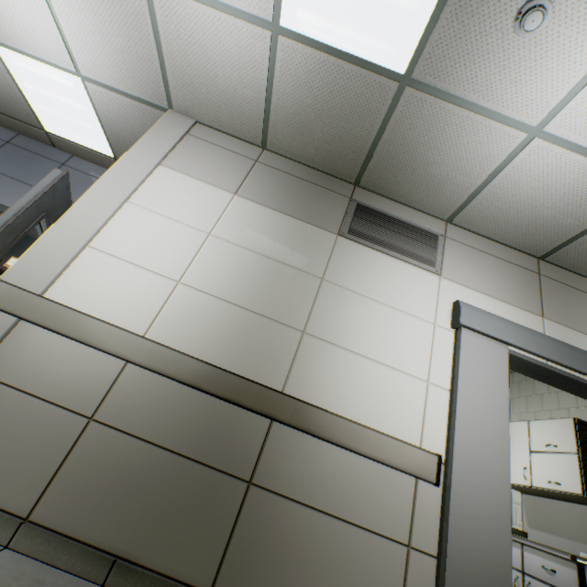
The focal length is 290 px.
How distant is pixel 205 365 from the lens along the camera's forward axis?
191 centimetres

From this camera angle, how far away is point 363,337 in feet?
7.41

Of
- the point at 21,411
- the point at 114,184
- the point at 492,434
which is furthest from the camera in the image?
the point at 114,184

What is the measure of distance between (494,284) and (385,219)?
3.85 feet

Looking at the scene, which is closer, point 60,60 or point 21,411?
point 21,411

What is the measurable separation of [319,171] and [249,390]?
7.32ft

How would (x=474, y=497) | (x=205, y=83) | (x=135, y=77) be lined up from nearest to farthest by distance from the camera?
(x=474, y=497) < (x=205, y=83) < (x=135, y=77)

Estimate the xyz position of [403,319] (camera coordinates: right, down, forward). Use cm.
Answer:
(89, 21, 239)

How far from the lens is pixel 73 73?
300 centimetres

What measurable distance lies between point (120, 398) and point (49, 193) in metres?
1.66

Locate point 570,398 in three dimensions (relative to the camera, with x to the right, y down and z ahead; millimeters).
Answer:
(3726, 1410, 3941)

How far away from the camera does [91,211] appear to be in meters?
2.29

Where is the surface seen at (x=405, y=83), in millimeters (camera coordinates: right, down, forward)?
(813, -1524, 2125)

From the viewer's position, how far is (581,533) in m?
3.27

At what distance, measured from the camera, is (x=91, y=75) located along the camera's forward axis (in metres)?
2.93

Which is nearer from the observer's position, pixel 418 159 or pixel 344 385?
pixel 344 385

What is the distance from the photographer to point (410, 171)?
8.71 ft

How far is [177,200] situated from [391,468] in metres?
2.60

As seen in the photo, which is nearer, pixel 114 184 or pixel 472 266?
pixel 114 184

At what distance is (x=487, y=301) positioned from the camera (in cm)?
263

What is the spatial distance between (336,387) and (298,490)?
25.8 inches

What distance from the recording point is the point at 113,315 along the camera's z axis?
2.00m

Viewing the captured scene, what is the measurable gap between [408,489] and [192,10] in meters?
3.67
